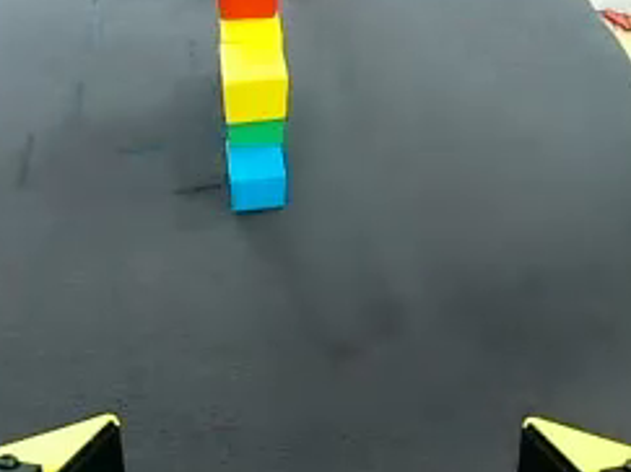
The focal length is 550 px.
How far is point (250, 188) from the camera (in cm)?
30.0
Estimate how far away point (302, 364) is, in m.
0.274
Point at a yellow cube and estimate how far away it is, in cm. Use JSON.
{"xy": [250, 71], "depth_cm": 25.4}
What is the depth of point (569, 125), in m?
0.376
